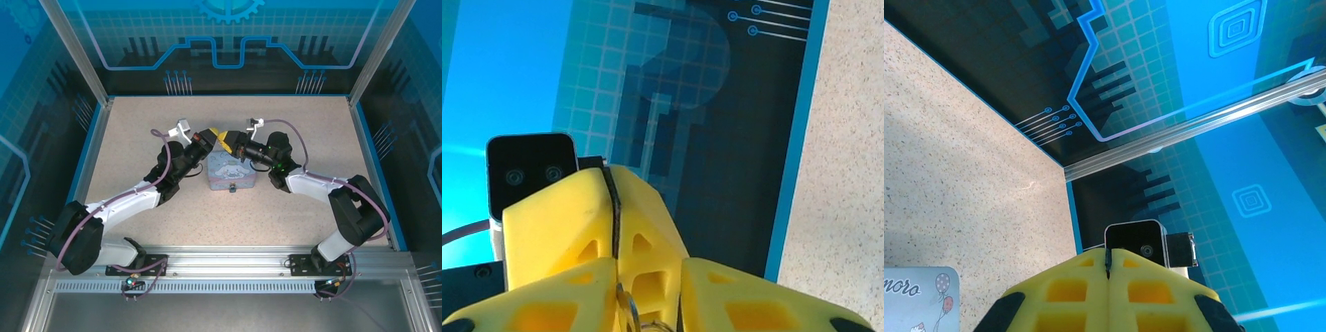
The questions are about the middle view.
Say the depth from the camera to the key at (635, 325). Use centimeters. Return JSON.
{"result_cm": 10}
